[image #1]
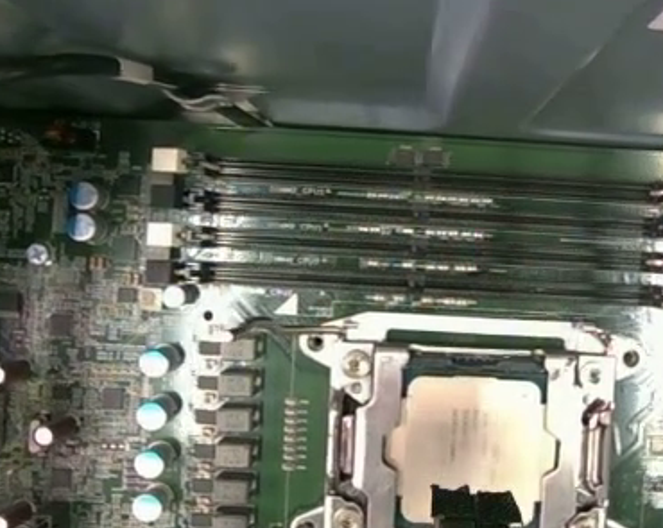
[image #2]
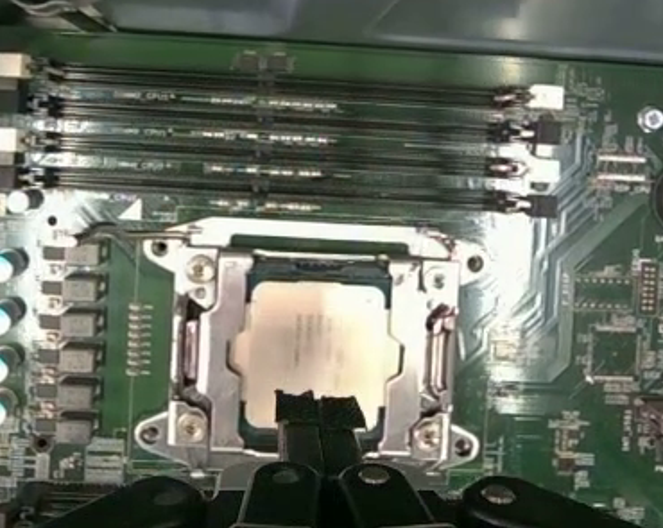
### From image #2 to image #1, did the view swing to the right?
No.

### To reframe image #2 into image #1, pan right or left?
Left.

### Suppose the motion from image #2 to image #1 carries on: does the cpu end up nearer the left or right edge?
Right.

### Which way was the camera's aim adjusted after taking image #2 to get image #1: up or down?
Up.

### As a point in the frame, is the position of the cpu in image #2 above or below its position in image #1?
Above.

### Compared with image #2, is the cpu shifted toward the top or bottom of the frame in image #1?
Bottom.

